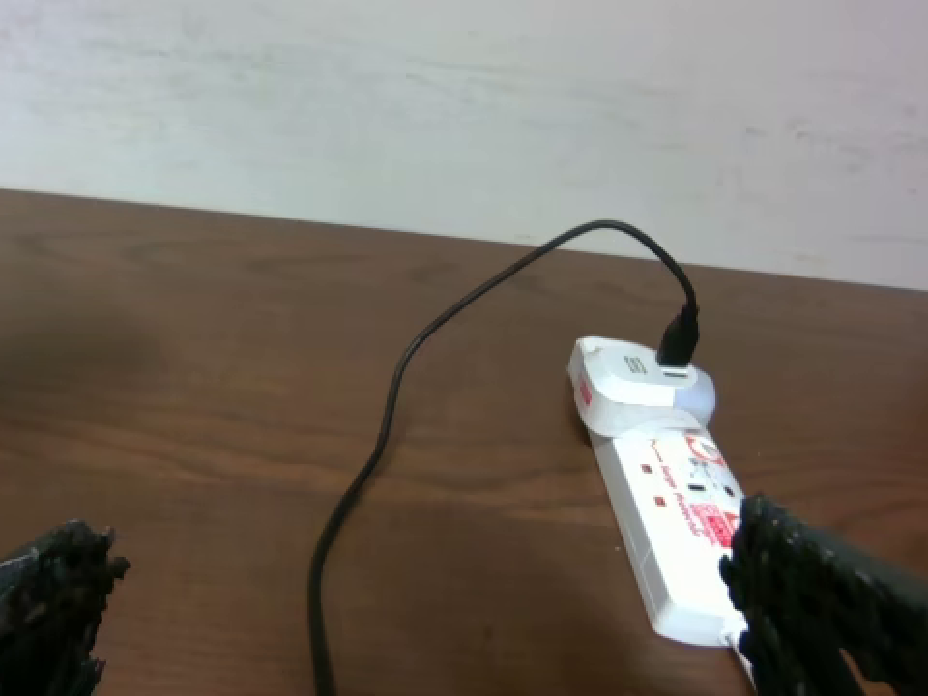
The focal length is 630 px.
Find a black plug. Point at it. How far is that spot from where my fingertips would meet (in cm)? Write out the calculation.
Where the fingertips would meet: pixel (398, 575), depth: about 9.5 cm
Black plug: pixel (679, 341), depth: about 37.2 cm
Forward = object depth - fingertip depth = 37.2 - 9.5 = 27.7 cm
Right of the fingertips: about 16.6 cm
Down from the fingertips: about -3.7 cm
Straight-line distance = sqrt(forward^2 + right^2 + down^2) = sqrt(27.7^2 + 16.6^2 + (-3.7)^2) = 32.5 cm
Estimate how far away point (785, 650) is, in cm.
8.3
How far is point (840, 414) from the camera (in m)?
0.419
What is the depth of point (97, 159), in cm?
57.3
